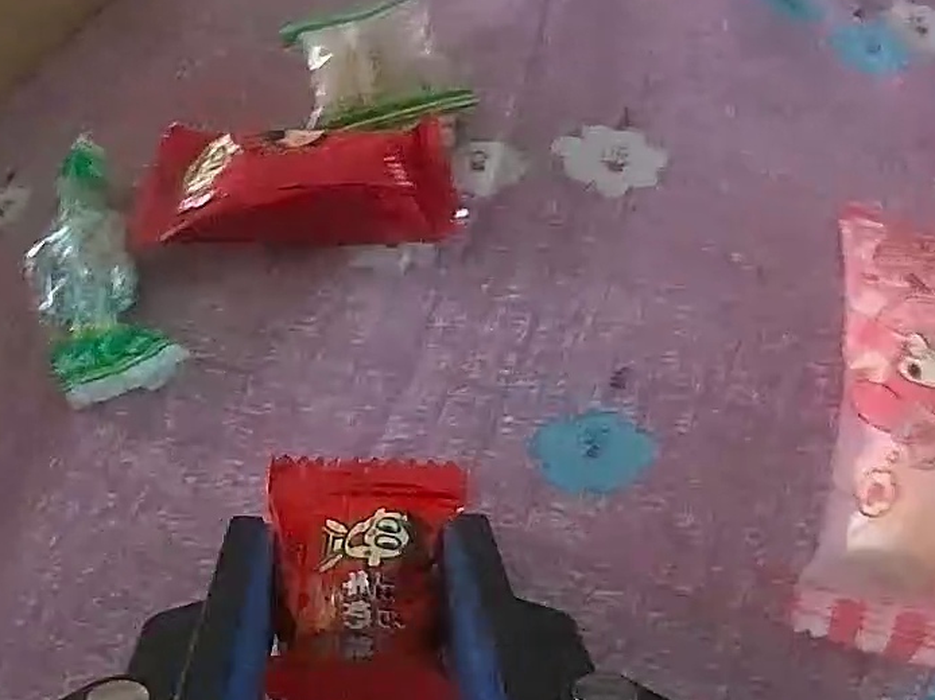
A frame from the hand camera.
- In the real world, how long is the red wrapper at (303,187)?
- 2.7 inches
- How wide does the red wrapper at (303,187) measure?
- 0.9 inches
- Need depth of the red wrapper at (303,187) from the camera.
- 6.4 inches
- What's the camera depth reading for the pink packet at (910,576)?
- 4.0 inches
